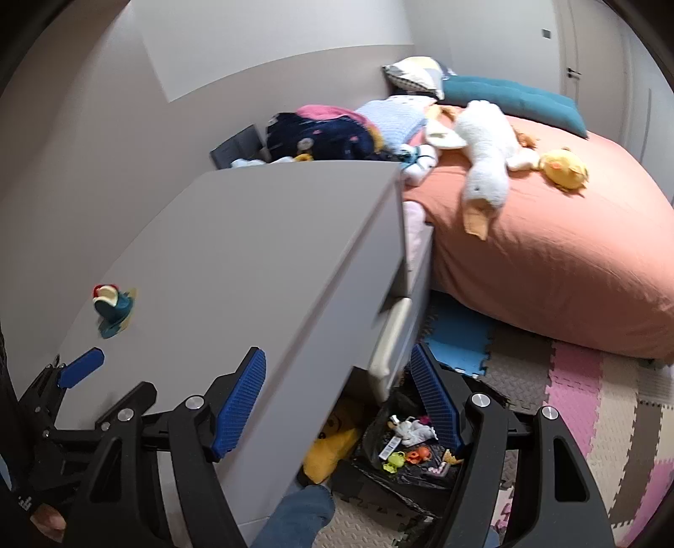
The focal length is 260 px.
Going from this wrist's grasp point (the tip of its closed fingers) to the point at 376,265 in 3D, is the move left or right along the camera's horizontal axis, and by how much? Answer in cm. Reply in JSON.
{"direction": "right", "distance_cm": 4.9}

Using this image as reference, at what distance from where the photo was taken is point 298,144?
1.902 ft

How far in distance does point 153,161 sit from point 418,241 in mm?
689

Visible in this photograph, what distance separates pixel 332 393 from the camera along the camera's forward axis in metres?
0.301

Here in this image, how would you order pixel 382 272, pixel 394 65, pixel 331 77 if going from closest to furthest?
pixel 382 272, pixel 331 77, pixel 394 65

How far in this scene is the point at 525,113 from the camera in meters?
1.070

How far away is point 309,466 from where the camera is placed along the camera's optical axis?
0.653m

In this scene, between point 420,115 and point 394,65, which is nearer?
point 420,115

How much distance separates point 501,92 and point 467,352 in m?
1.638

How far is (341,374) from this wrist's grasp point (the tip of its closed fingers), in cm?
20.1

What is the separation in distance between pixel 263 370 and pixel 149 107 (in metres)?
0.631

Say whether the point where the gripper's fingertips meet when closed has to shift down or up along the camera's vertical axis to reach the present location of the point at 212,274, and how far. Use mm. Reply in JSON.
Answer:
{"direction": "up", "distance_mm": 48}

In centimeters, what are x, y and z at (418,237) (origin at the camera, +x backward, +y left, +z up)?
(-65.7, -21.2, 12.3)

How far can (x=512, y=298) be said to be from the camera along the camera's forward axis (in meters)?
0.727

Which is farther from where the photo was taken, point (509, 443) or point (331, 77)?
point (331, 77)

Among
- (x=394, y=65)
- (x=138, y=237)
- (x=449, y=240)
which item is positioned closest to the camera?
(x=138, y=237)

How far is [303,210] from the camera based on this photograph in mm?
312

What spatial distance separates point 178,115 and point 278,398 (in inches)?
25.31

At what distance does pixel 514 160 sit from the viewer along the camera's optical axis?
0.709m

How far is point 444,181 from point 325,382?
0.740m

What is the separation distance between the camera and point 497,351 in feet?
2.710

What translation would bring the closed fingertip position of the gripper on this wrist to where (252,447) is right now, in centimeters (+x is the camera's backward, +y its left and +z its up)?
(-4.5, 7.2, -9.8)

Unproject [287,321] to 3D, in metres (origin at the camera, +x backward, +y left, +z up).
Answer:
(-0.211, 0.042, -0.031)

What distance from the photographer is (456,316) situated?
963 millimetres

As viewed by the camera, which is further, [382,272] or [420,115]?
[420,115]

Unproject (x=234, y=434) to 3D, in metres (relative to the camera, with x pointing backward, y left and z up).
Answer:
(-0.074, 0.036, -0.052)

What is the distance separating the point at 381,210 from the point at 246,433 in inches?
10.97
